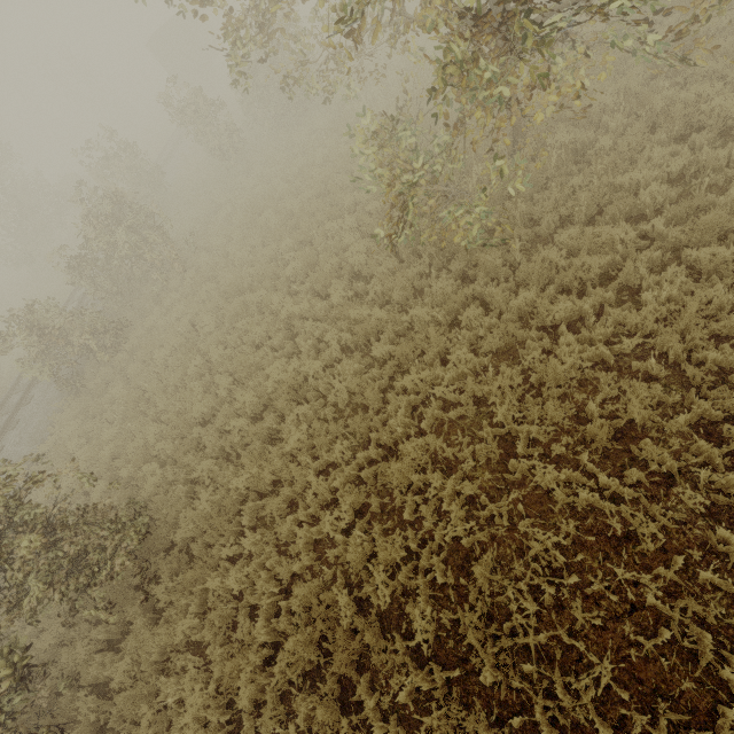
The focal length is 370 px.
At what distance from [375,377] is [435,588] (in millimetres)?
3938

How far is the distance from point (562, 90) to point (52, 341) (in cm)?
1531

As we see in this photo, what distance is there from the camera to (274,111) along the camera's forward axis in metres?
18.0

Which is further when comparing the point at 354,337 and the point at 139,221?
the point at 139,221

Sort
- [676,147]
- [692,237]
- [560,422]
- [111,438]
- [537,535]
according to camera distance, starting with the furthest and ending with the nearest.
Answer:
[111,438] > [676,147] > [692,237] > [560,422] > [537,535]

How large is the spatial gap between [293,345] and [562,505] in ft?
22.7

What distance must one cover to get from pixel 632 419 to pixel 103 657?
10.1 meters

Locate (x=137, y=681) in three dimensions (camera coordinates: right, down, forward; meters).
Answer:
(-3.90, 5.34, 6.22)

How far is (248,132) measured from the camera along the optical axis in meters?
21.4

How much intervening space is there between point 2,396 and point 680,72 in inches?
1015

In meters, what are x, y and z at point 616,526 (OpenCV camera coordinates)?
(3.12, 2.00, 4.59)

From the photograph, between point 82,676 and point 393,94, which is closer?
point 82,676

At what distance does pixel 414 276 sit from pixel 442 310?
1533 millimetres

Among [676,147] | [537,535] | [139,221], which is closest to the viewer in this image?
[537,535]

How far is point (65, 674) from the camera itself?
708cm

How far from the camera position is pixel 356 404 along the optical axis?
25.2 feet

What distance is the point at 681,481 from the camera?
4.66 metres

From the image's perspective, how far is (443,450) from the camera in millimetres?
6309

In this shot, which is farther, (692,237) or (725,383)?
(692,237)

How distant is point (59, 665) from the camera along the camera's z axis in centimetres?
731

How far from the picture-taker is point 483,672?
4.29 m

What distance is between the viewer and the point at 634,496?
15.7ft

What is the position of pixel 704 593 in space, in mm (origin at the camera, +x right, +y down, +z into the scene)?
(3750, 2515, 4074)
